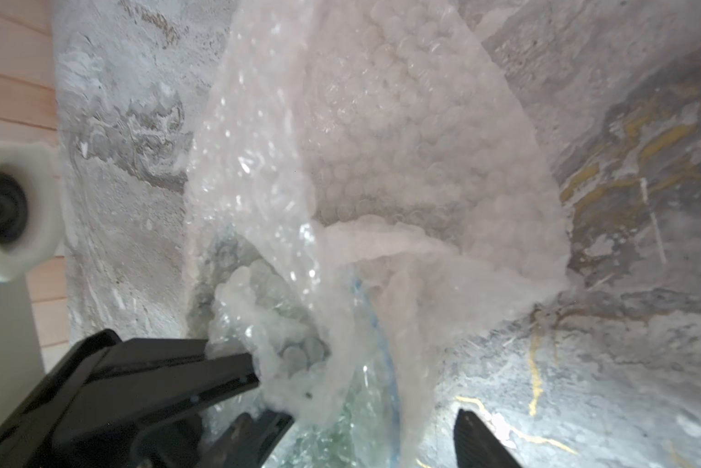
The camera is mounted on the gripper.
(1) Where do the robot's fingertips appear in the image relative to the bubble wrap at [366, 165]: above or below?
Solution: Below
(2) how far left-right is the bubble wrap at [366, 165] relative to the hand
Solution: Right 0.2 cm
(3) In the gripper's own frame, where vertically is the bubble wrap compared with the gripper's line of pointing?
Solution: Up 5.5 cm
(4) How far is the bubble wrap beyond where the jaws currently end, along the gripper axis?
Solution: 10.1 cm
